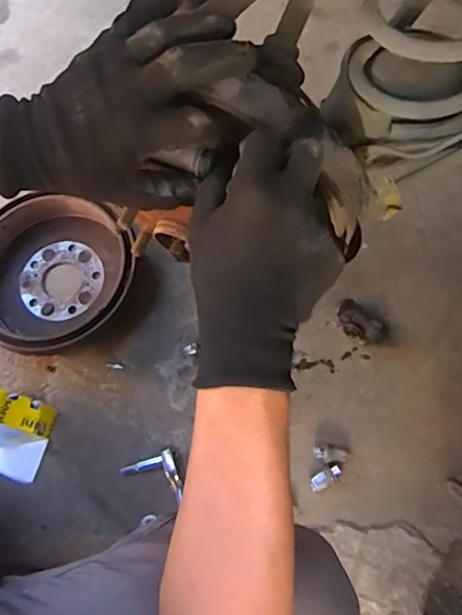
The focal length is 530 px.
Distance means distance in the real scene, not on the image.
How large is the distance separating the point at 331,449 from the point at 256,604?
0.436m

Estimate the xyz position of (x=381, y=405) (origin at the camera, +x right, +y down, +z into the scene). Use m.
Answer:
(0.212, 0.138, 0.741)

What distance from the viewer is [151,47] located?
32.8 centimetres

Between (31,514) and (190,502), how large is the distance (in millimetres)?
499

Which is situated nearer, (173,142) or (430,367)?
(173,142)

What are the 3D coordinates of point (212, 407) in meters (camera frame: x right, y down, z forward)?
(-0.011, 0.062, 0.324)

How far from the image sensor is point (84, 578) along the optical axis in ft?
1.395

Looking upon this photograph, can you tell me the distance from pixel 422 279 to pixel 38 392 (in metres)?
0.621

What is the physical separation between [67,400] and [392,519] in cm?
49.7

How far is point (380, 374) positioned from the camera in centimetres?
75.9

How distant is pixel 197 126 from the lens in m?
0.329

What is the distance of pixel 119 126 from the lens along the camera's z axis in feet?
1.109

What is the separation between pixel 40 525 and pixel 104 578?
1.158ft

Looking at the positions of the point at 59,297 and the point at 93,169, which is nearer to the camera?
the point at 93,169

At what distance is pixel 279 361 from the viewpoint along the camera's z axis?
330 mm

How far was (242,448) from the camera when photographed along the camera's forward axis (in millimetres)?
319

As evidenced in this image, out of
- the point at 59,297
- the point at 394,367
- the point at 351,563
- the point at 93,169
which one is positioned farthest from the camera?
the point at 59,297

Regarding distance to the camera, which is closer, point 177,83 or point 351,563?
point 177,83

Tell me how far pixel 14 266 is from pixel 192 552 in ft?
2.220

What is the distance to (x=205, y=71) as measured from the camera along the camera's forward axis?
1.066ft

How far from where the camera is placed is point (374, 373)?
760 mm

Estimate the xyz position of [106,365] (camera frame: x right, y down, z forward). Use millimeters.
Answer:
(-192, 89, 802)

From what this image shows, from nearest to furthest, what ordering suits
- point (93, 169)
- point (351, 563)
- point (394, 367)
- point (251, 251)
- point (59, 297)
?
point (251, 251) → point (93, 169) → point (351, 563) → point (394, 367) → point (59, 297)
